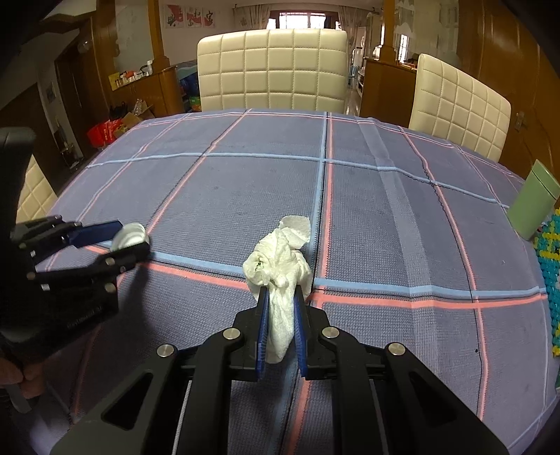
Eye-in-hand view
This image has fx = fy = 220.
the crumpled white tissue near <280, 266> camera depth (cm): 11.9
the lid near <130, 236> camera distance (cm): 16.6
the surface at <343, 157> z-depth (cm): 24.8
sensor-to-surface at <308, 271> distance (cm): 12.3
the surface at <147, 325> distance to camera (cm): 12.3
